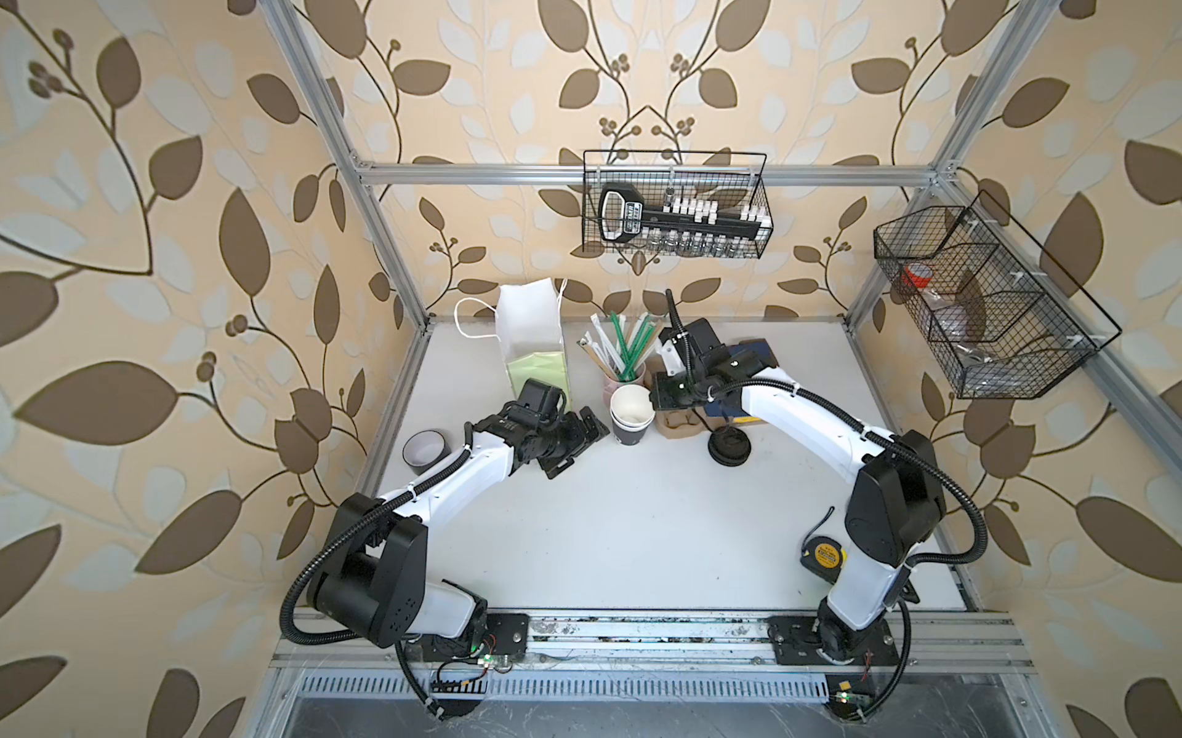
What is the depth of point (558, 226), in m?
1.017
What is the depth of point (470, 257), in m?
1.114
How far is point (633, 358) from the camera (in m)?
0.983
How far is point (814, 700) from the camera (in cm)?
70.6
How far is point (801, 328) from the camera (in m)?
1.228
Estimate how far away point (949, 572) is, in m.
0.828
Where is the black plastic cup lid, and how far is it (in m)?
(728, 446), 0.963 m
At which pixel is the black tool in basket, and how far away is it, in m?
(623, 218), 0.861 m
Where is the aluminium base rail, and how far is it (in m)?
(952, 658), 0.741 m
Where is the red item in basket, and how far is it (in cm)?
(916, 275), 89.0 cm
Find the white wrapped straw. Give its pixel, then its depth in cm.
(611, 347), 98.0 cm
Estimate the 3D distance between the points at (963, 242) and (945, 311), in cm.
23.1
